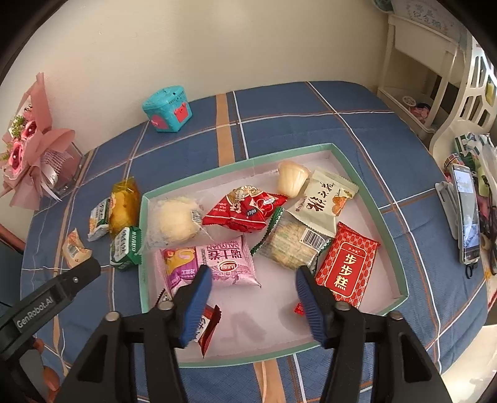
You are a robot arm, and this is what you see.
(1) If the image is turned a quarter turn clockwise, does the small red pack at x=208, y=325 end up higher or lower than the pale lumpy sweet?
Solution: higher
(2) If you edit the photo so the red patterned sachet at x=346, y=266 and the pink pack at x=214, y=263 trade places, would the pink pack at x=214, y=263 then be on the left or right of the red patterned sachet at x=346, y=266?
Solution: right
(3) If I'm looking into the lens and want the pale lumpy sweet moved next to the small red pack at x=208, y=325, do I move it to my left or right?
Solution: right
